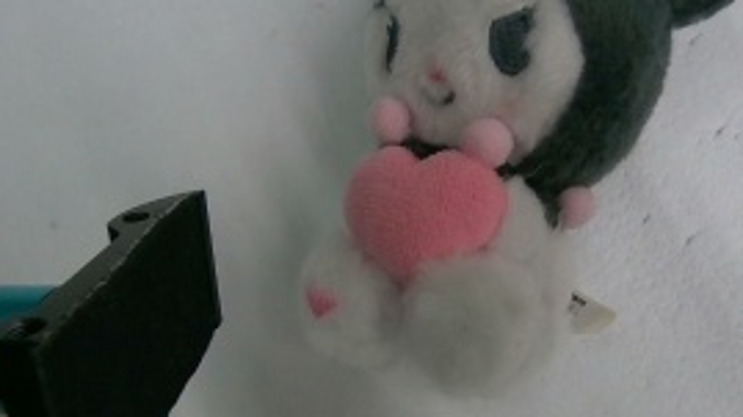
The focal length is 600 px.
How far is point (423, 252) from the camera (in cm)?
10.2
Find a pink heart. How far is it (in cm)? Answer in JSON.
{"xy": [426, 205], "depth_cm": 10.3}
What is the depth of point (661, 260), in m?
0.161
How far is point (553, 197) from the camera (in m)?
0.121
